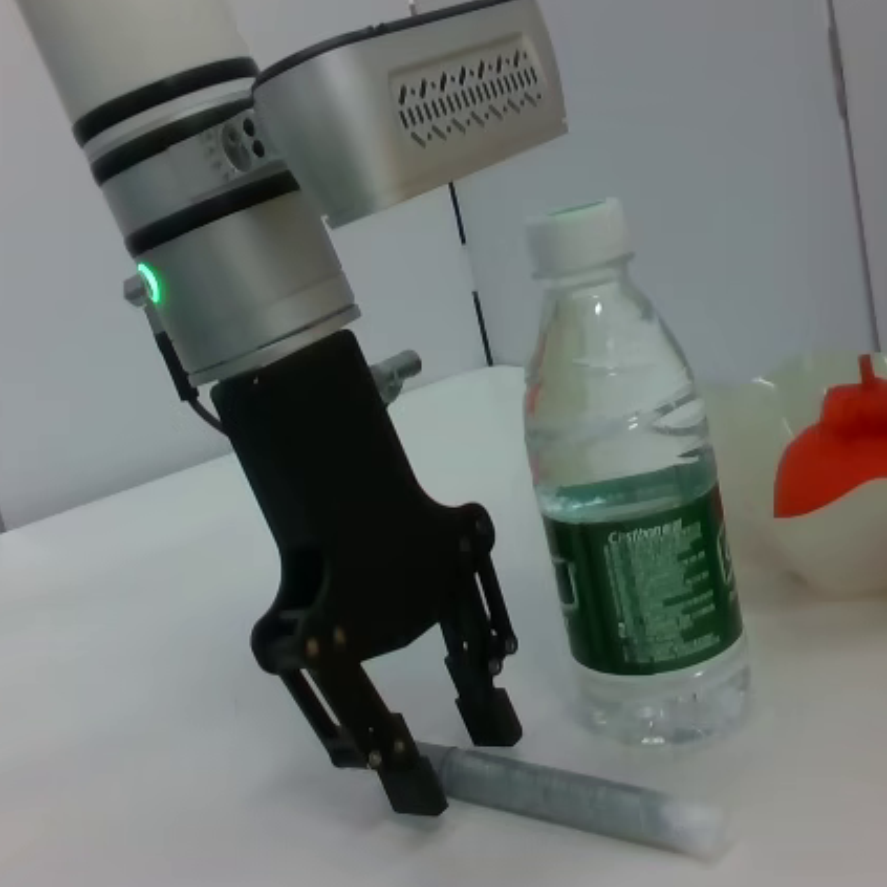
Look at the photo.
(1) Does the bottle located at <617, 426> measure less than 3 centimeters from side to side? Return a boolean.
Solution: False
